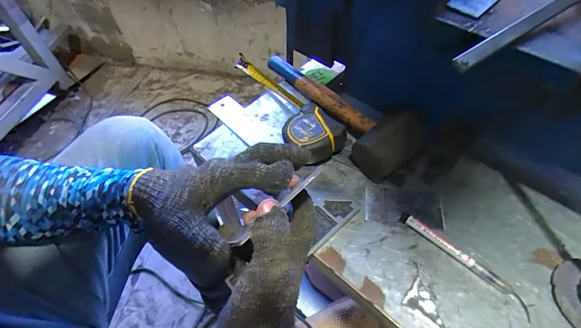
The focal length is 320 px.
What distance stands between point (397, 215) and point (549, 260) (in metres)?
0.175

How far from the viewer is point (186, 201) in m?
0.323

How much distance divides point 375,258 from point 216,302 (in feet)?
1.236

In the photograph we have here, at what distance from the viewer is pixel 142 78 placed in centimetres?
134.6

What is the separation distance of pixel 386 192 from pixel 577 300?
227 mm

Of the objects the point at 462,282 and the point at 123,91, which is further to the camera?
the point at 123,91

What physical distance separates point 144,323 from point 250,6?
1006mm

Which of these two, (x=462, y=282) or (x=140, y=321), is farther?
(x=140, y=321)

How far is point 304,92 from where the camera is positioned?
53.4 cm

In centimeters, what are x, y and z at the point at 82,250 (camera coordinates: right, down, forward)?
(-25.4, 10.5, 38.9)

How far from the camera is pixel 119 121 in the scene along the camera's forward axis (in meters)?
0.456

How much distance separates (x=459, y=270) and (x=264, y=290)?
25.3 cm

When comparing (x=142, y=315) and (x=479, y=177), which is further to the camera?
(x=142, y=315)

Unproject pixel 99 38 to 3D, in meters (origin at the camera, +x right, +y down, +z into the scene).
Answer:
(-0.805, -0.527, 1.348)

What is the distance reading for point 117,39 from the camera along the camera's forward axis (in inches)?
51.63

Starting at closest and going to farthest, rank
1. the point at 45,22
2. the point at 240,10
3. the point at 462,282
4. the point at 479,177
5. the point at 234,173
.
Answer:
the point at 234,173 → the point at 462,282 → the point at 479,177 → the point at 240,10 → the point at 45,22

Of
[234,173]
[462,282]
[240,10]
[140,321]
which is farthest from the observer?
[240,10]

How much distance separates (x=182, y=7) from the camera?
1154 mm

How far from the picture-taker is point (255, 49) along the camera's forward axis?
47.77 inches

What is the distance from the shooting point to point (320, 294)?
721 mm

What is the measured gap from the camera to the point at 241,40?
3.937 feet

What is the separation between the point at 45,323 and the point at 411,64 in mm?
540

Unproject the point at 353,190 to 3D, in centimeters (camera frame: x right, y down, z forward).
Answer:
(8.7, 3.7, 43.9)
